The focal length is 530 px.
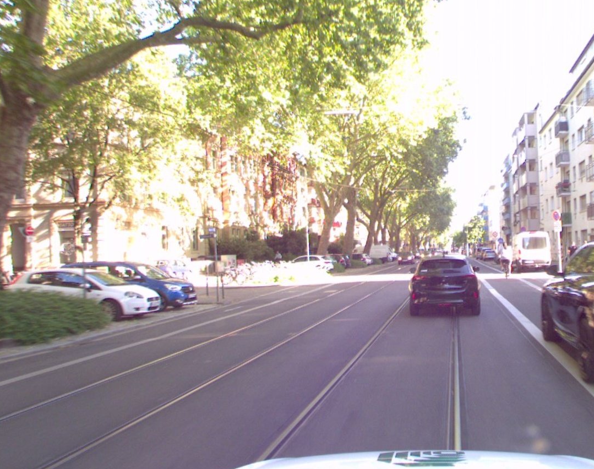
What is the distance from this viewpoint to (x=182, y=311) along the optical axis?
60.2 feet

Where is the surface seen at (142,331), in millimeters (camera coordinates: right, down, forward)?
(-3469, 2295, 13834)

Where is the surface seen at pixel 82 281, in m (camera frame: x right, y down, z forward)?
(-5.13, 1.20, 14.98)

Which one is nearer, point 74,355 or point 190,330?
point 74,355

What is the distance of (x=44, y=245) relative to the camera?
37747mm

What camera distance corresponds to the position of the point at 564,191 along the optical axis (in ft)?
140

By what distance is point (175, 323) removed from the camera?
14.9 metres

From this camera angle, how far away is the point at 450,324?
10484mm

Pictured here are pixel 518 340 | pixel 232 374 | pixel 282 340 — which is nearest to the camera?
pixel 232 374

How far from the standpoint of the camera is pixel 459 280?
11576 millimetres

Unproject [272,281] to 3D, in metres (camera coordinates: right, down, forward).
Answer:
(-1.12, 2.68, 32.07)

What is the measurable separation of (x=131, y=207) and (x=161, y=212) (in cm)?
391

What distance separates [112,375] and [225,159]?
46.5 m

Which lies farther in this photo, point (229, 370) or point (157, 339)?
point (157, 339)

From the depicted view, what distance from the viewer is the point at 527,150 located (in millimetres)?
58713

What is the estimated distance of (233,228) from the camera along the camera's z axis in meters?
54.1

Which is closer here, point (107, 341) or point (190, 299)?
point (107, 341)

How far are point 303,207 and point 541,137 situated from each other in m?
36.3

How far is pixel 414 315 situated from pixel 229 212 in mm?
42207

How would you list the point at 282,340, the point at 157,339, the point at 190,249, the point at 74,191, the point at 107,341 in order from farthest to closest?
the point at 190,249
the point at 74,191
the point at 107,341
the point at 157,339
the point at 282,340

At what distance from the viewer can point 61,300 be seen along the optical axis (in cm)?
1449

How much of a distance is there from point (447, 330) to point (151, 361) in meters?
5.16

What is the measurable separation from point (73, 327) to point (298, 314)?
505 centimetres
